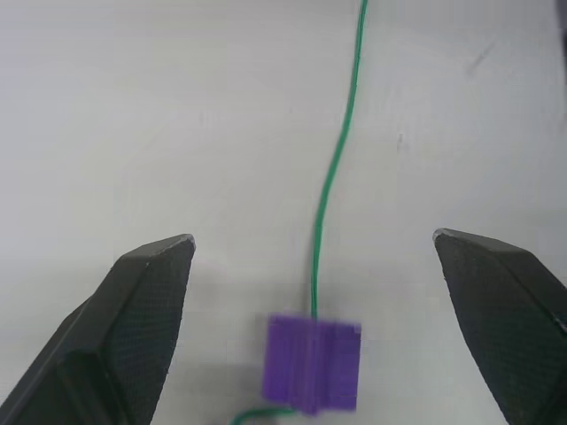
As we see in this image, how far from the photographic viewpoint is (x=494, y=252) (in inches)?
2.97

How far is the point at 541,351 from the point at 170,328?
7.7 cm

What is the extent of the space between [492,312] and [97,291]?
82mm

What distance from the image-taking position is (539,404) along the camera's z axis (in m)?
0.06

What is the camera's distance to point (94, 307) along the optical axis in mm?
63

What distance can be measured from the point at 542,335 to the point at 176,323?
0.08 m

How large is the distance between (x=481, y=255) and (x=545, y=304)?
18mm

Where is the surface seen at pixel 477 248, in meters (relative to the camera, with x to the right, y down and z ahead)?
(0.046, 0.009, 0.082)

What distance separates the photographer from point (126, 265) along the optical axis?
74 mm

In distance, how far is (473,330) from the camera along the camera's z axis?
8.3 centimetres

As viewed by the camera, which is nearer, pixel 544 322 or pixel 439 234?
pixel 544 322

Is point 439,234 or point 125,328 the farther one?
point 439,234

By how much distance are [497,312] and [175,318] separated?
0.244 feet

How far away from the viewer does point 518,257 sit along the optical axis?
0.07m

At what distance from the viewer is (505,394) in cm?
7.1

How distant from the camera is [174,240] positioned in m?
0.10

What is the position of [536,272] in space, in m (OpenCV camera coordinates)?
(0.050, 0.012, 0.069)

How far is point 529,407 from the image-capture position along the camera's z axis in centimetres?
6.5

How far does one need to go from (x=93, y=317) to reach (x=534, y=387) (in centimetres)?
8.2

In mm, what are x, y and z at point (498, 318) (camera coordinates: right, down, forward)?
(46, 23, 74)
